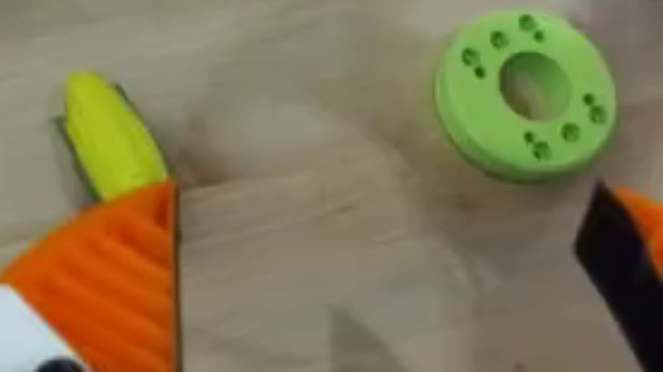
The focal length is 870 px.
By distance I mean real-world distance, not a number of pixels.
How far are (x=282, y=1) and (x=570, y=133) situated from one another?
0.540ft

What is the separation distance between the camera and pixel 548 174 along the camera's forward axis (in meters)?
0.463

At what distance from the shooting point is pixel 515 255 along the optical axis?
1.526 feet

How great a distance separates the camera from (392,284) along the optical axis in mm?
438

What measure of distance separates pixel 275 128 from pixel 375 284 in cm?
9.4

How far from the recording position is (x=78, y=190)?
0.405 metres

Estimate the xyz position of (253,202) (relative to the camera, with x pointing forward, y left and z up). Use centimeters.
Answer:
(43.3, 3.9, -0.8)

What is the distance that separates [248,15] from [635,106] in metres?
0.224

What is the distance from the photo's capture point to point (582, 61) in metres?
0.480

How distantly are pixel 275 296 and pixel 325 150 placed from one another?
3.35 inches

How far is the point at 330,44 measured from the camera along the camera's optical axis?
48.4cm

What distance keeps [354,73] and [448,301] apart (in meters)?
0.131

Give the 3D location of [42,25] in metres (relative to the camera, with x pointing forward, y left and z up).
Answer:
(0.436, 0.149, 0.084)

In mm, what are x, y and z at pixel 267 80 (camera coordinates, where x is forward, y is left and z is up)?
(463, 34, 56)

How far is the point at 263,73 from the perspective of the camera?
0.464 meters

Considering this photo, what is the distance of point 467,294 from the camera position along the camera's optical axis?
44.9 centimetres

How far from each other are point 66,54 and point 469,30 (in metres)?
0.206

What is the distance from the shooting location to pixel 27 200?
39.6cm
